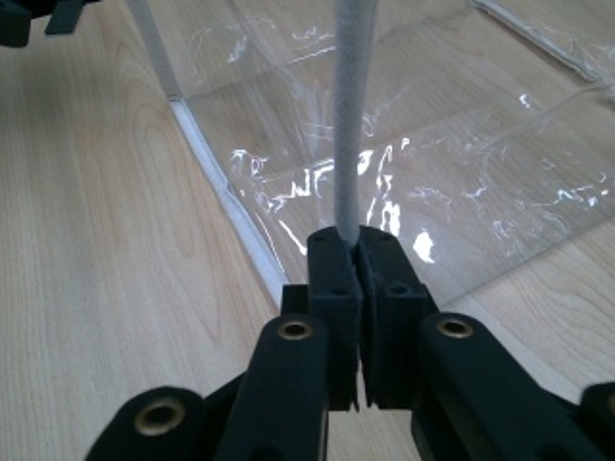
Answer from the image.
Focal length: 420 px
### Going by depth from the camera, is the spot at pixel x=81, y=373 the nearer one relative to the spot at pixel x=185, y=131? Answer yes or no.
yes

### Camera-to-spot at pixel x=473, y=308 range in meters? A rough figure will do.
0.19 m

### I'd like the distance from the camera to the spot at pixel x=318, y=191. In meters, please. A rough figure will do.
0.23 m

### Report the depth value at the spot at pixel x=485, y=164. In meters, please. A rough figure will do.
0.24 m

